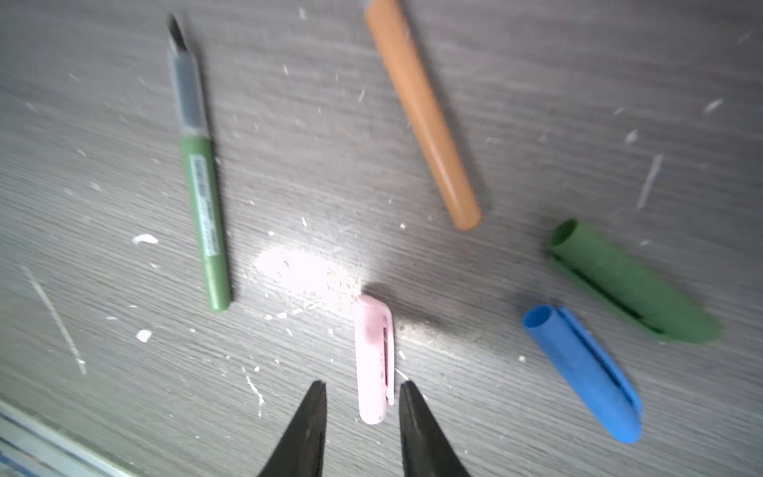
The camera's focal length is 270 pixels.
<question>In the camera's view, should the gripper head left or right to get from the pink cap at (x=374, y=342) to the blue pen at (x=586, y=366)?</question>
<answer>right</answer>
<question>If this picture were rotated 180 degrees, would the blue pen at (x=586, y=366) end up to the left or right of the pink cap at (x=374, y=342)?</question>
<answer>left</answer>
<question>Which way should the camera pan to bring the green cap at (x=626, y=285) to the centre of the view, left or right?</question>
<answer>right</answer>
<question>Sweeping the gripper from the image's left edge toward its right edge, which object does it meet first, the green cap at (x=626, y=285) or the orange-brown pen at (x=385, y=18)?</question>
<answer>the orange-brown pen</answer>
